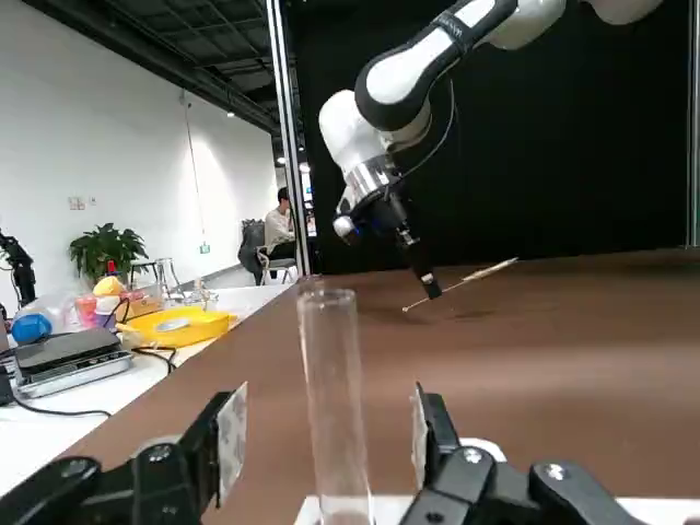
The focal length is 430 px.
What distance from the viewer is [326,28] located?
1275 millimetres

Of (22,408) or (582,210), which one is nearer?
(22,408)

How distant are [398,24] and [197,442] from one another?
1.384m

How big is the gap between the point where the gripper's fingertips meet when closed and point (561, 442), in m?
0.275

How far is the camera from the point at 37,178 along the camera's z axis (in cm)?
382.1

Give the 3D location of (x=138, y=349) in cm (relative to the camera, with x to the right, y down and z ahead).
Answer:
(-37.4, 14.2, 73.9)

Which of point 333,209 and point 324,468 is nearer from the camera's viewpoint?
point 324,468

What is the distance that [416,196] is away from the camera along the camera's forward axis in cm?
132.3

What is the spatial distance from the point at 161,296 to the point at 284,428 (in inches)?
27.84

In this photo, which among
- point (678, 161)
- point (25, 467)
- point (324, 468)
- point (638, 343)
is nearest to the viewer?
point (324, 468)

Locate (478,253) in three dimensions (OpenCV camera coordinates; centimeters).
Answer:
(39.3, -4.8, 132.0)

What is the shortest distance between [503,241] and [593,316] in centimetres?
67.0

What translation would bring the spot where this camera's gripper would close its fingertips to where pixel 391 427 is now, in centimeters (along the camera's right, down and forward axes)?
(4.5, 9.9, 24.3)

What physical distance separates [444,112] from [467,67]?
14.1 cm

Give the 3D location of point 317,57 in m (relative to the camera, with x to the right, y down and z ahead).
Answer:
(-0.105, -0.646, 1.292)

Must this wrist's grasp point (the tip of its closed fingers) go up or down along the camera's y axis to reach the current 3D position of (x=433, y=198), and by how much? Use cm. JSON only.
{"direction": "up", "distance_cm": 26.7}

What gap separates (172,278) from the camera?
101.9 centimetres

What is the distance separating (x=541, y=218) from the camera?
4.167ft

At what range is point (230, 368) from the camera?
0.604 meters

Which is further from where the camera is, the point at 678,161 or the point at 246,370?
the point at 678,161

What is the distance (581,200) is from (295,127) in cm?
88.2

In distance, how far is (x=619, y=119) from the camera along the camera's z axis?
3.913 feet

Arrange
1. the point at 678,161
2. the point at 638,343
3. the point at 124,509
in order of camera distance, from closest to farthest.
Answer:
the point at 124,509 < the point at 638,343 < the point at 678,161

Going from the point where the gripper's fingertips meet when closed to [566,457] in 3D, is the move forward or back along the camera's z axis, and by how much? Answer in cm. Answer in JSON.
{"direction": "forward", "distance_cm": 16.8}

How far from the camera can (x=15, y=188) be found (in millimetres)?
3628

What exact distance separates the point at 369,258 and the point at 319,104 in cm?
50.5

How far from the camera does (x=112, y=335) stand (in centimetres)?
72.0
